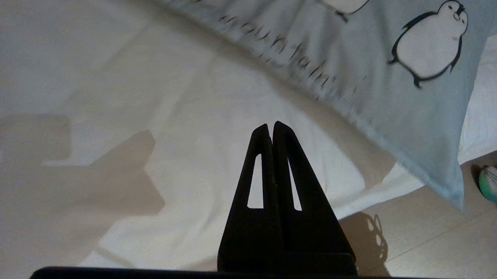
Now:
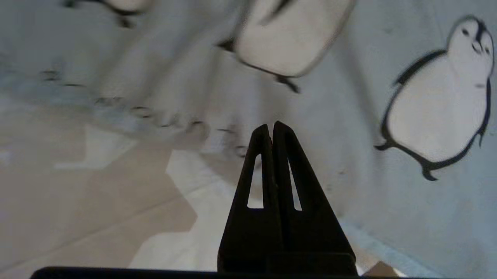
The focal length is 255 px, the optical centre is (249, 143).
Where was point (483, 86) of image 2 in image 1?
[457, 39]
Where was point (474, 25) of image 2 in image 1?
[457, 5]
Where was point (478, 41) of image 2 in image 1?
[458, 14]
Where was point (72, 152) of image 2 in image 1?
[184, 53]
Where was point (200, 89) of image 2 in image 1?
[285, 13]
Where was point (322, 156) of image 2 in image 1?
[351, 62]
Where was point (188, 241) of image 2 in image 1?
[250, 120]
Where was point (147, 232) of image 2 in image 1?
[225, 108]
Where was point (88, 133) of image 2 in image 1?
[194, 45]
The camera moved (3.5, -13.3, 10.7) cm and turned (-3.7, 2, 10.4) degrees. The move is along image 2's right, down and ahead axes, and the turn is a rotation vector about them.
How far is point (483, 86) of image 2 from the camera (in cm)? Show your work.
Match in image 1: (457, 39)
Lens distortion: small
Without the rotation = (457, 39) rotated by (3.7, -2, -10.4) degrees = (426, -13)
Disparity in y = -13 - 86 = -99 px
Pixels from centre = -13 - 143 = -156 px
Depth = (focal length * move down - pixels from centre * move ahead) / disparity = (255 * (-13.3) - (-156) * 10.7) / (-99) = (-3391.5 - (-1669.2)) / (-99) = -1722.3 / (-99) = 17.4 cm
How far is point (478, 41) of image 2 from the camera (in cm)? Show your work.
Match in image 1: (458, 14)
Lens distortion: small
Without the rotation = (458, 14) rotated by (3.7, -2, -10.4) degrees = (423, -39)
Disparity in y = -39 - 41 = -80 px
Pixels from centre = -39 - 143 = -182 px
Depth = (focal length * move down - pixels from centre * move ahead) / disparity = (255 * (-13.3) - (-182) * 10.7) / (-80) = (-3391.5 - (-1947.4)) / (-80) = -1444.1 / (-80) = 18.1 cm
